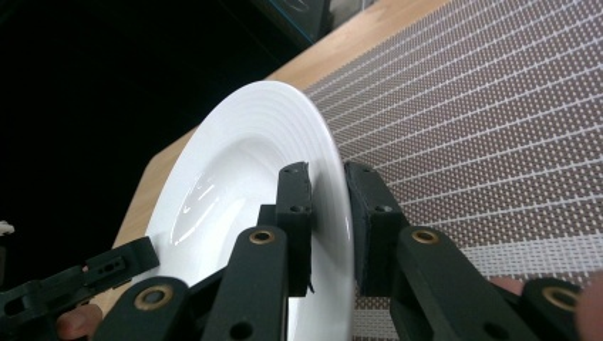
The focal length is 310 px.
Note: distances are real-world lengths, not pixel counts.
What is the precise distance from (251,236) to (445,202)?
99 mm

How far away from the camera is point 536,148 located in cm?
11.9

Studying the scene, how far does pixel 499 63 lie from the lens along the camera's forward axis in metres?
0.146

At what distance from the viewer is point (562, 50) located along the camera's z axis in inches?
5.06

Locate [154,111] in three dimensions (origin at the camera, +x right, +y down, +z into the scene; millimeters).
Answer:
(-590, -236, 1240)

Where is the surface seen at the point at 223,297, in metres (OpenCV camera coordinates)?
(-0.013, 0.022, 0.054)

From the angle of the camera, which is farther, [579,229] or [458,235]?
[458,235]

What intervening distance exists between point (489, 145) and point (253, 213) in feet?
0.428

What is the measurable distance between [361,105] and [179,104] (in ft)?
4.196

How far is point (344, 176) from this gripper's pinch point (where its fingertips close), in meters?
0.020

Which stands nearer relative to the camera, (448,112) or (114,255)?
(448,112)

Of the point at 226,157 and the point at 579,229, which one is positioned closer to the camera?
the point at 579,229

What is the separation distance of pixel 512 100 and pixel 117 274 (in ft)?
0.809

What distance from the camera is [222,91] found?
54.91 inches

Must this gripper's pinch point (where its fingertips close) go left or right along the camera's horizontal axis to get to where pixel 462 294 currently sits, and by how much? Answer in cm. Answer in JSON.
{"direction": "right", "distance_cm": 1.9}

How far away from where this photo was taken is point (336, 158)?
96 mm

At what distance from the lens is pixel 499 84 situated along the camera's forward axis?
0.142m

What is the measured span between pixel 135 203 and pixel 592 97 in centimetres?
52.2

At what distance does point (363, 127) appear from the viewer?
195 millimetres

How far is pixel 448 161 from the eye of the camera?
144 millimetres

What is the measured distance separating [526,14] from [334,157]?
0.131 meters

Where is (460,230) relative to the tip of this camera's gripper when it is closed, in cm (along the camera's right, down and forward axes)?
(5.6, 1.8, 1.4)

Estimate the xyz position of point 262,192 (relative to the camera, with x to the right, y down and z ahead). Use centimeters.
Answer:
(-2.3, 1.4, 18.9)

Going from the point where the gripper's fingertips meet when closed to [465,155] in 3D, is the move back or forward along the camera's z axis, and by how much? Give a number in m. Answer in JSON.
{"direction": "forward", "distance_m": 0.026}

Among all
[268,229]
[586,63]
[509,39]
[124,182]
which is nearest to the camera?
[268,229]

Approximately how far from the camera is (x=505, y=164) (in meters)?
0.125

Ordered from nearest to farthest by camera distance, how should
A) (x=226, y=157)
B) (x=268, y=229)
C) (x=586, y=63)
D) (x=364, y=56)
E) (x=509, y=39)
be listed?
(x=268, y=229) < (x=586, y=63) < (x=509, y=39) < (x=226, y=157) < (x=364, y=56)
